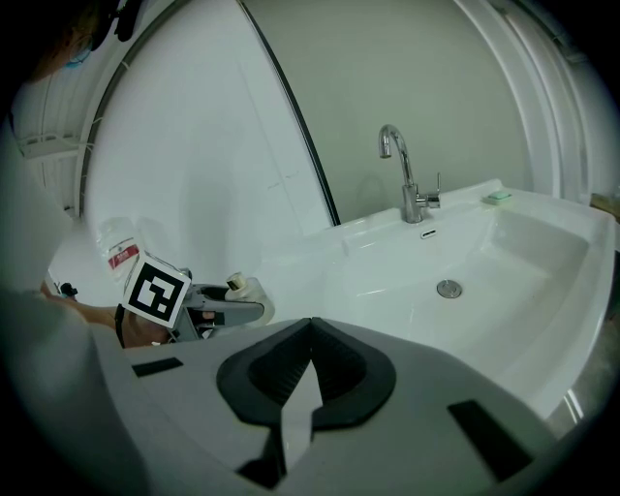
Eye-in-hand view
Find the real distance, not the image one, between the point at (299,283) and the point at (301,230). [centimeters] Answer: 20.1 centimeters
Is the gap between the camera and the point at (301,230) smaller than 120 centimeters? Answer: yep
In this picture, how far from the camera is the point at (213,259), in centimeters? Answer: 59.2 centimeters
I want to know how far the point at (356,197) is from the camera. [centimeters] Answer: 55.3 centimeters
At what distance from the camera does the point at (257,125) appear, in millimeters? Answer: 373 millimeters
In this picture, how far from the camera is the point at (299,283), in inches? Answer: 13.6 inches
